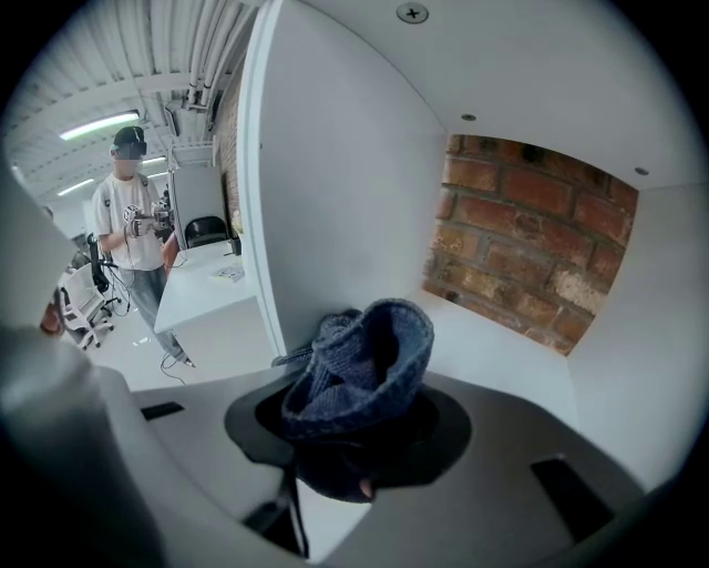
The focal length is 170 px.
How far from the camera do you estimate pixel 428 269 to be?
328 millimetres

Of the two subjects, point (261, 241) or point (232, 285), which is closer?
point (261, 241)

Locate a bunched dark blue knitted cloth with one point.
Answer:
(360,365)

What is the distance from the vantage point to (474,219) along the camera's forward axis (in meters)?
0.237

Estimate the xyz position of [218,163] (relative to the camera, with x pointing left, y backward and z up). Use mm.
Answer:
(1809, -1619, 1591)

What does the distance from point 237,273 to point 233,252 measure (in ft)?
1.350

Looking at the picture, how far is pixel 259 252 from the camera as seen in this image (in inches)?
2.81

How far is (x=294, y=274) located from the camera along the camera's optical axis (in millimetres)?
82

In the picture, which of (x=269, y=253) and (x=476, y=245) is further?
(x=476, y=245)

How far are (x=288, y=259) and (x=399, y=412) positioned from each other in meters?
0.088

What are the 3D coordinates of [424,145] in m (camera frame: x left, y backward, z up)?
(-0.068, -0.126, 0.128)

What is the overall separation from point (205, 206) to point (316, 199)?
2064 mm

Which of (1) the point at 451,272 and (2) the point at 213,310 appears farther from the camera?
(2) the point at 213,310

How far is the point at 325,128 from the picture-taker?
61 mm

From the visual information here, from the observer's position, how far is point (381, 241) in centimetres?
13.1

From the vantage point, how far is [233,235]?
1.634m

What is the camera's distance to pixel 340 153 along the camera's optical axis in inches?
2.89

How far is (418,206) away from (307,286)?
0.139 meters
